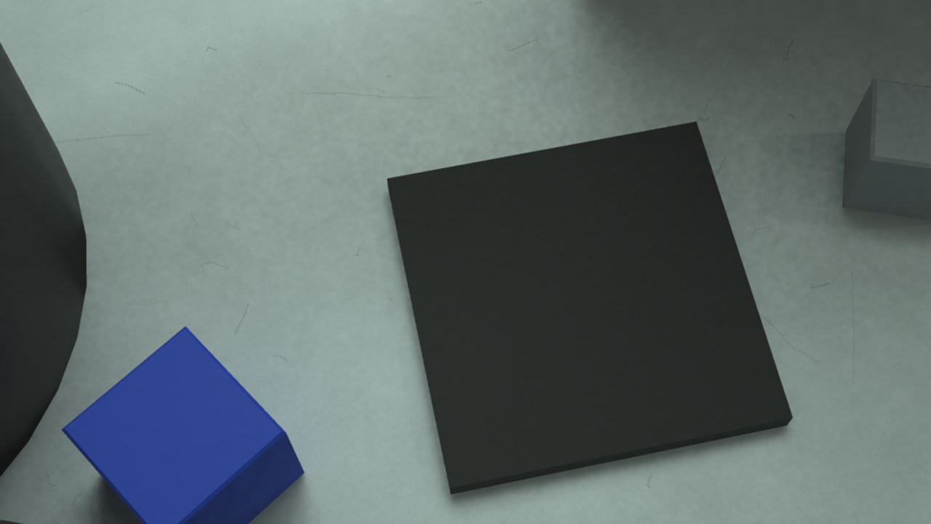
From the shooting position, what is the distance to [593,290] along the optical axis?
37.9 cm

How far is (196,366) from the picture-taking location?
33.4 cm

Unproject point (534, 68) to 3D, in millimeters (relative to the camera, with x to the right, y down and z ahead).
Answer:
(23, -64, 420)

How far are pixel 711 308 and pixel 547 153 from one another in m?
0.070

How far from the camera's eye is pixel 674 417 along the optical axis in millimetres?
362

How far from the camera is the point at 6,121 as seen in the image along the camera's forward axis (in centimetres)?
31.9

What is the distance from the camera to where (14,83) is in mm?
341

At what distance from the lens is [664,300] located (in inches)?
14.85

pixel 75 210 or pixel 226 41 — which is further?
pixel 226 41

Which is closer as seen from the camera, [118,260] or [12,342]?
[12,342]

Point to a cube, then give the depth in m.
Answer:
[186,440], 0.326 m

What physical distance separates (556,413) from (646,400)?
0.026m

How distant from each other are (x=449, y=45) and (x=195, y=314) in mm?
123

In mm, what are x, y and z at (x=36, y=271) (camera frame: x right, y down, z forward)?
(-116, 2, 342)

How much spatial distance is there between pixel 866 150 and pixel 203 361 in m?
0.201

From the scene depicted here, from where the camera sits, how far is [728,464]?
36.4 centimetres

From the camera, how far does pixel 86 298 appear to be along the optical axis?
38.7 cm
